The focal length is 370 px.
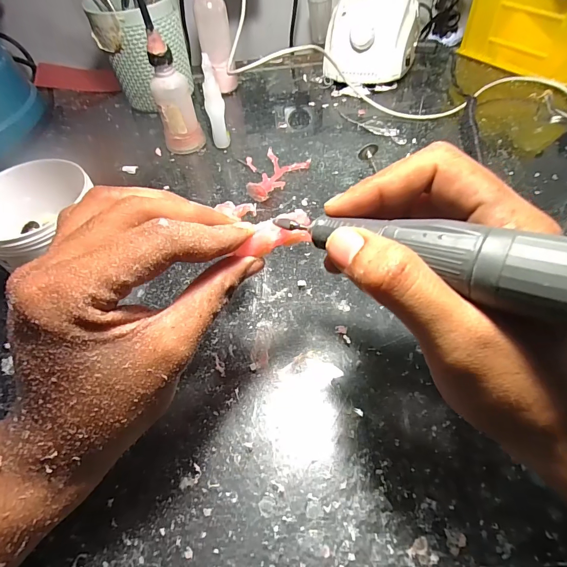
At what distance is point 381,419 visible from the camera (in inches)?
8.80

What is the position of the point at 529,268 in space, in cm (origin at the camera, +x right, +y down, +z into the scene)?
(7.3, -0.4, 10.9)

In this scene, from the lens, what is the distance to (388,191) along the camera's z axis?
148 millimetres

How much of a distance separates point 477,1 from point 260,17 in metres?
0.284

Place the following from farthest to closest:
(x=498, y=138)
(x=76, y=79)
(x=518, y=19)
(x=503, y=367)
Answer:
1. (x=76, y=79)
2. (x=518, y=19)
3. (x=498, y=138)
4. (x=503, y=367)

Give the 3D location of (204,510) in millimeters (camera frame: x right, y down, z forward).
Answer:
(-43, 125, 200)

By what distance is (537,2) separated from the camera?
400 millimetres

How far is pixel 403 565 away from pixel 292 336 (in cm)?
14.0

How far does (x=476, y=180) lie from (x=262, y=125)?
339mm

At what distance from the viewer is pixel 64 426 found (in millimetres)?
143

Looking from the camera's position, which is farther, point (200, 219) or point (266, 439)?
point (266, 439)

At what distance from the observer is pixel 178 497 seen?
0.204 meters

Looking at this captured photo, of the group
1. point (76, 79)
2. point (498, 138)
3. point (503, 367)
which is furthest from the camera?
point (76, 79)

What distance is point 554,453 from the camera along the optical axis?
0.432 ft

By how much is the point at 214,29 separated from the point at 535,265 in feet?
1.472

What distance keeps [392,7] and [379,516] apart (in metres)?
0.501

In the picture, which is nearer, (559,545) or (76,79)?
(559,545)

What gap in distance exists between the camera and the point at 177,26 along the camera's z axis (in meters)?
0.403

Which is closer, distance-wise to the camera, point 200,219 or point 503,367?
point 503,367

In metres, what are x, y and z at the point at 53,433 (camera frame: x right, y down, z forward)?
(-0.091, 0.059, 0.144)

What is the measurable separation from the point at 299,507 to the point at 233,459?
4.5 centimetres

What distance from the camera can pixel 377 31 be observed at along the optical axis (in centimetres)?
42.3

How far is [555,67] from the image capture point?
420 mm
